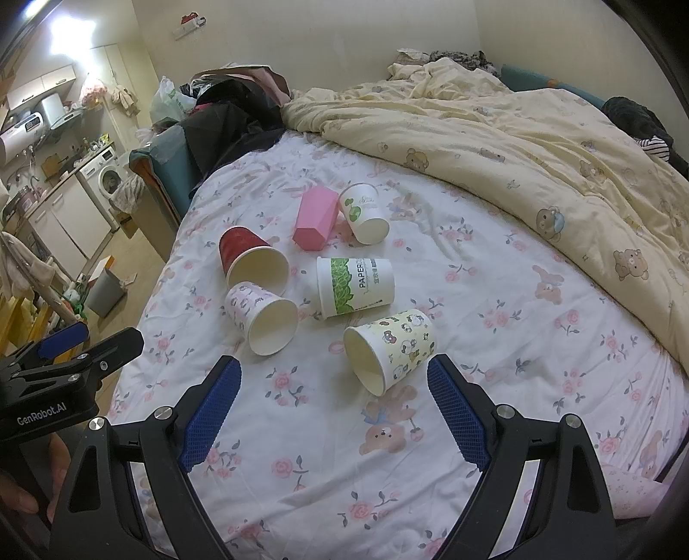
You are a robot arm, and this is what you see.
Query: If the grey bin at (x=106, y=292) were pushed sideways toward the image's nearest edge, would it go right or left?
Result: left
Query: To get the grey bin at (x=106, y=292) more centred, should the arm rotate the camera a bit right?
Result: no
